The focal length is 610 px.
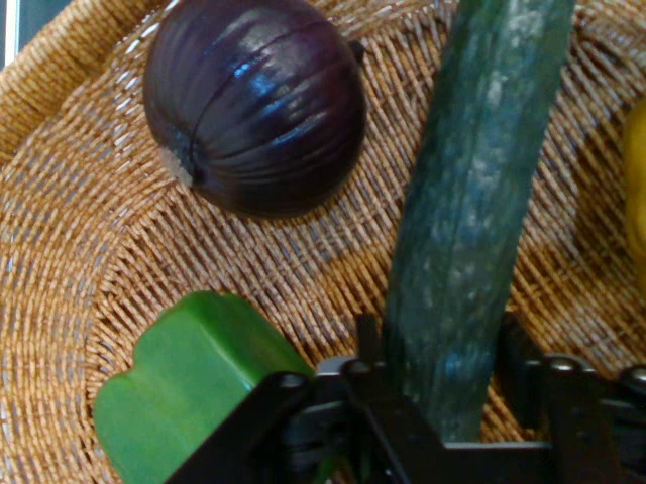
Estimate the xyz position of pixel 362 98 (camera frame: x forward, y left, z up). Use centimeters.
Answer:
(20.0, -1.3, 4.7)

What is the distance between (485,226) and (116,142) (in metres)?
0.161

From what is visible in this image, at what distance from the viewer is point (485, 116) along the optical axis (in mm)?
161

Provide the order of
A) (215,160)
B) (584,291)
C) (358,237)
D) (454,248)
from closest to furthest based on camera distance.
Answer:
(454,248) → (215,160) → (584,291) → (358,237)

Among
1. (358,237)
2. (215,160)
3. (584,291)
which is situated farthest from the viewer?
(358,237)

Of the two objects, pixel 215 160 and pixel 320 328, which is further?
pixel 320 328

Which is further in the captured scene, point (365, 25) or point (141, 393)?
point (365, 25)

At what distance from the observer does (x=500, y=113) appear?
0.160 meters

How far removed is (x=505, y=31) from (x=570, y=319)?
10.9cm

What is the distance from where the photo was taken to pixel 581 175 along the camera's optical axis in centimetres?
21.9

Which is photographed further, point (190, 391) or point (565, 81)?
point (565, 81)

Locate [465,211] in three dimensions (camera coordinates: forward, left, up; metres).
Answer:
(0.162, -0.038, 0.008)

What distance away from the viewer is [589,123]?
0.219 metres

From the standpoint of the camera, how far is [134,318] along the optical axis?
274 mm

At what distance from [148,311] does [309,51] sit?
145mm

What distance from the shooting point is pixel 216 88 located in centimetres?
17.9

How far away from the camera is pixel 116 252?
0.273m

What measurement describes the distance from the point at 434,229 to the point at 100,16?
13.9 centimetres

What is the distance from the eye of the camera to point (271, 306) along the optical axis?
254mm

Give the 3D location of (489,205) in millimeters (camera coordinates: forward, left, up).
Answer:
(161, -44, 10)

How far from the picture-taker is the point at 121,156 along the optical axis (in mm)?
257

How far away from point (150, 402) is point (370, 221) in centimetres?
10.6

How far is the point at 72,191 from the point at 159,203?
0.116 ft
